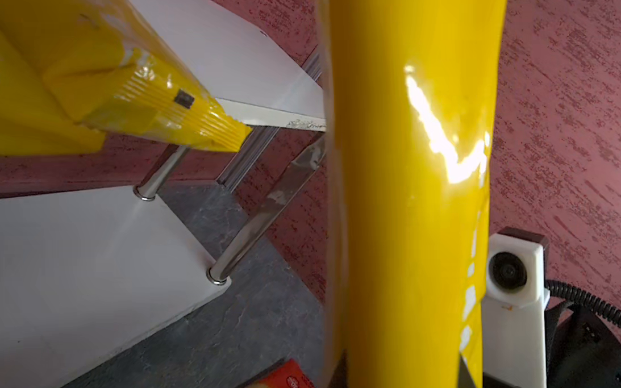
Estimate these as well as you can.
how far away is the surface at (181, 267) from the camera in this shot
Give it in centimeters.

57.6cm

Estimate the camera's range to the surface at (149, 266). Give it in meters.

0.546m

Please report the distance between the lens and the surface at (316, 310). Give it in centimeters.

80.8cm

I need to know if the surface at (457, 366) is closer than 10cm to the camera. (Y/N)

Y

